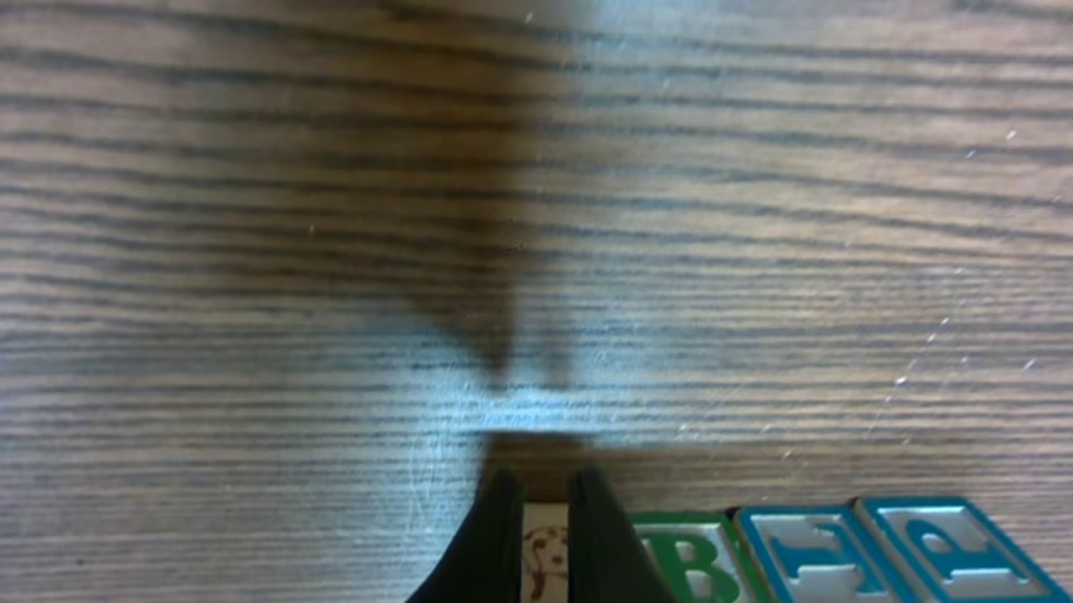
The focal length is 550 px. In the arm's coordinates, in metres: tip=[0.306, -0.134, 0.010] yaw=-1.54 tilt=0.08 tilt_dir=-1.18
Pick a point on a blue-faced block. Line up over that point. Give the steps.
Blue-faced block: pixel (963, 563)
Going straight down, the gripper lands at: (527, 425)
Error right in the image ≈ 0.092 m
Error up in the image ≈ -0.028 m
Image right, in the arm's axes = (cos(yaw), sin(yaw)) = (cos(-1.54), sin(-1.54)) = (0.031, -1.000)
Image up, in the arm's axes = (-sin(yaw), cos(yaw)) = (1.000, 0.031)
Move = error right × image right + error up × image up = 0.092 × (0.031, -1.000) + (-0.028) × (1.000, 0.031) = (-0.025, -0.093) m
New position = tip + move = (0.306, -0.134) + (-0.025, -0.093) = (0.281, -0.227) m
Length of the move = √((-0.025)² + (-0.093)²) = 0.096 m
Lined up before the move (within 0.02 m)? 0.096 ≥ 0.02, so no
